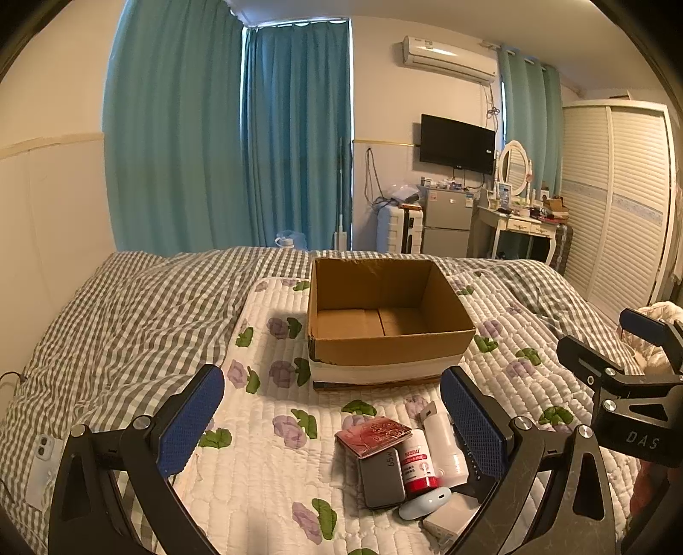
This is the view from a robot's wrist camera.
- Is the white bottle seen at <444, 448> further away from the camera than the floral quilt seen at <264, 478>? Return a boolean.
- True
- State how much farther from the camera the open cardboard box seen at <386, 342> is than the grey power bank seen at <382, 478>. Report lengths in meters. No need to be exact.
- About 0.08 metres.
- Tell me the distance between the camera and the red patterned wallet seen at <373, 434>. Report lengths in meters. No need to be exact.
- About 0.26 metres.
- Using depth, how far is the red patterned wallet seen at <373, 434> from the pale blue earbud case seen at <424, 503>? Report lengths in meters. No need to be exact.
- About 0.10 metres.
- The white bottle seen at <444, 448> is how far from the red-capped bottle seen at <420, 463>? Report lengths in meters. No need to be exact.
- About 0.04 metres.
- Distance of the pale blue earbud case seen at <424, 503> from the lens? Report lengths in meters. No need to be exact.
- About 0.18 metres.
